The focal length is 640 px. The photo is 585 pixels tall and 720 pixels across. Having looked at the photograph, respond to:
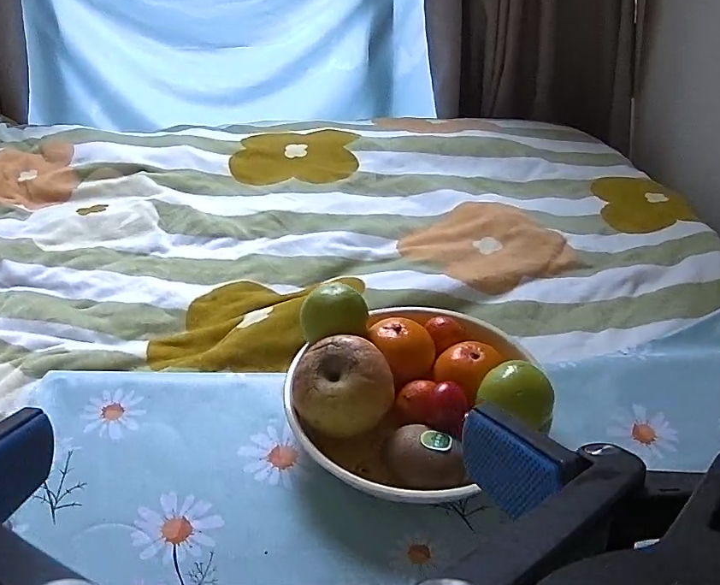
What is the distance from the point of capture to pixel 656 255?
0.999 meters

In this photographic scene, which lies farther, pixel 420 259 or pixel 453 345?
pixel 420 259

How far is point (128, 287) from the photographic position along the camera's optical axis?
37.28 inches

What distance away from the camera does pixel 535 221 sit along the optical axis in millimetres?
1111

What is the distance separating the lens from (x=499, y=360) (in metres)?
0.486

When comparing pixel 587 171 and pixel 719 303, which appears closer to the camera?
pixel 719 303

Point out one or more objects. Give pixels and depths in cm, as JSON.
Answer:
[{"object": "daisy-print cloth", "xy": [181, 446], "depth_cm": 46.0}]

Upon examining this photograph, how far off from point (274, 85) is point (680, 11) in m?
1.089

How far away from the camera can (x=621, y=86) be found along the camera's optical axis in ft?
5.001

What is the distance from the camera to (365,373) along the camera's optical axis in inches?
17.00

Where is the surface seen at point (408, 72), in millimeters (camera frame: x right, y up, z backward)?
(149, 615, -1727)

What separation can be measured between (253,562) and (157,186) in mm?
940

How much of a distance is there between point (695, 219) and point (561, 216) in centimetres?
27.2

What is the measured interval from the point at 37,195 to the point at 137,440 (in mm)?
930

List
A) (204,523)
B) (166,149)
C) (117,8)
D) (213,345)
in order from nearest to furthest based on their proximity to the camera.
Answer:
(204,523) → (213,345) → (166,149) → (117,8)

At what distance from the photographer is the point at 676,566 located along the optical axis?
0.222 feet

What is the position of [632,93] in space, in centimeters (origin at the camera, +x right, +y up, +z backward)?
(74.0, 51.0, -153.3)

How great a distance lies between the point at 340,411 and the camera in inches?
16.78
